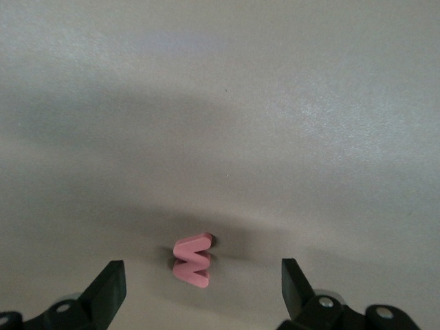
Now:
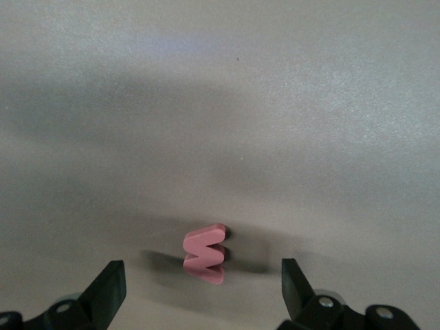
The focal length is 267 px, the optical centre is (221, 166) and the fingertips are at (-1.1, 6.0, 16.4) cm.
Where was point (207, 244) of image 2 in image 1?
[195, 251]
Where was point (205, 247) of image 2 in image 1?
[193, 254]
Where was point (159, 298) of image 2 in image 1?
[156, 294]
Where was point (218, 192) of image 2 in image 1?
[207, 203]
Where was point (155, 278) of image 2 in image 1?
[152, 276]
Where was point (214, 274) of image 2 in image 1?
[201, 278]
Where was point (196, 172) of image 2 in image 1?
[187, 185]
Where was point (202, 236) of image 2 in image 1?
[190, 243]
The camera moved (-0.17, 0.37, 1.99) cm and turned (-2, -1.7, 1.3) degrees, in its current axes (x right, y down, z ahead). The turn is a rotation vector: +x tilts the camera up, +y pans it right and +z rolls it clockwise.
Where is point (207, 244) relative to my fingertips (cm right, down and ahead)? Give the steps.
Same point in image 1: (195, 251)
Lens distortion: small
Without the rotation = (195, 251) rotated by (2, 1.7, -1.3) degrees = (205, 241)
Shift in y = 241 - 244 = -3 px, too small to triangulate
Estimated depth ~ 15.1 cm
Right of the camera = (x - centre x) * depth / focal length = (207 - 221) * 15.1 / 267 = -0.8 cm
Down from the camera = (y - centre y) * depth / focal length = (244 - 166) * 15.1 / 267 = 4.4 cm
From the fingertips = (right, down, depth) - fingertips = (-0.8, 4.4, 15.1) - (-1.1, 6.0, 16.4) = (0.3, -1.6, -1.3) cm
Between the fingers? maybe
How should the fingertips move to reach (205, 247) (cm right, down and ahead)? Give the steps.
Same point in image 1: (193, 254)
Lens distortion: small
Without the rotation = (193, 254) rotated by (2, 1.7, -1.3) degrees = (203, 244)
Shift in y = 244 - 247 = -3 px, too small to triangulate
Estimated depth ~ 15.2 cm
Right of the camera = (x - centre x) * depth / focal length = (205 - 221) * 15.2 / 267 = -0.9 cm
Down from the camera = (y - centre y) * depth / focal length = (247 - 166) * 15.2 / 267 = 4.6 cm
From the fingertips = (right, down, depth) - fingertips = (-0.9, 4.6, 15.2) - (-1.1, 6.0, 16.4) = (0.2, -1.4, -1.2) cm
Between the fingers? maybe
